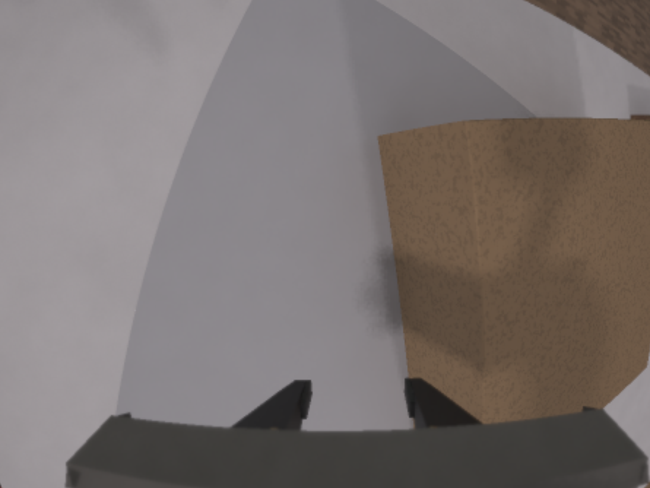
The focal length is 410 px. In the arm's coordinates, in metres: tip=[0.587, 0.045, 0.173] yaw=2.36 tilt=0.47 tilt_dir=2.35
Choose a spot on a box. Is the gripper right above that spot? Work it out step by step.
Box: at (526, 259)
Spot straight below the gripper: (282, 312)
Gap right in the picture ≈ 0.102 m
Gap up in the picture ≈ 0.031 m
Picture right, in the arm's axes = (cos(yaw), sin(yaw)) = (cos(2.36), sin(2.36)) = (-0.710, 0.704)
Picture up, in the arm's axes = (-sin(yaw), cos(yaw)) = (-0.704, -0.710)
Move = gap right * picture right + gap up * picture up = 0.102 * (-0.710, 0.704) + 0.031 * (-0.704, -0.710) = (-0.094, 0.050) m
New position = tip + move = (0.587, 0.045) + (-0.094, 0.050) = (0.493, 0.095) m
Length of the move = sqrt((-0.094)^2 + 0.050^2) = 0.106 m
Lined up (within 0.02 m)? 0.106 >= 0.02, so no
